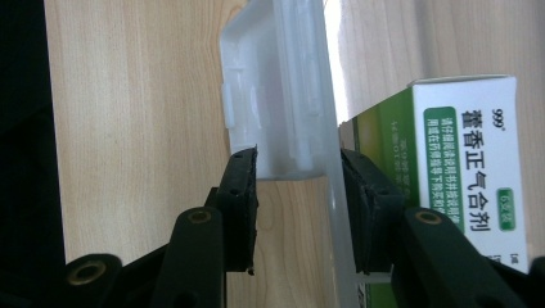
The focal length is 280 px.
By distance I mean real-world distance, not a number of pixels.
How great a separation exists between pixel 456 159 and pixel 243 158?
64 mm

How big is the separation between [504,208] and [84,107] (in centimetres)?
21.5

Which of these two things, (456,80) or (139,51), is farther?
(139,51)

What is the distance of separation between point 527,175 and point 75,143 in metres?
0.281

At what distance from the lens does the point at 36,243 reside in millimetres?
233

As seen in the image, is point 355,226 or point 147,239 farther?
point 147,239

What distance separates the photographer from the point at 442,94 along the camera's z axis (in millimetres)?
77

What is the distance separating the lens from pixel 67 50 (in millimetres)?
179

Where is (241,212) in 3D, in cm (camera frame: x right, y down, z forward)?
(-0.8, 1.6, 7.5)

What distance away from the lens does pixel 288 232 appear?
172 mm

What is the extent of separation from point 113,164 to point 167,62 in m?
0.074

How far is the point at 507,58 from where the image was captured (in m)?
0.170

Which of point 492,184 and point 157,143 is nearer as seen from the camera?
point 492,184

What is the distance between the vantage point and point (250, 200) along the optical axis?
0.080 meters

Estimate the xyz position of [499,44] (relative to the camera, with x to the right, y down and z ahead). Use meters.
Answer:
(0.140, -0.068, 0.171)

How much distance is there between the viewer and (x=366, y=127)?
0.336 ft

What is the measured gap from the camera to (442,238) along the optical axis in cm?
5.9

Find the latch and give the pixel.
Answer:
(228, 105)
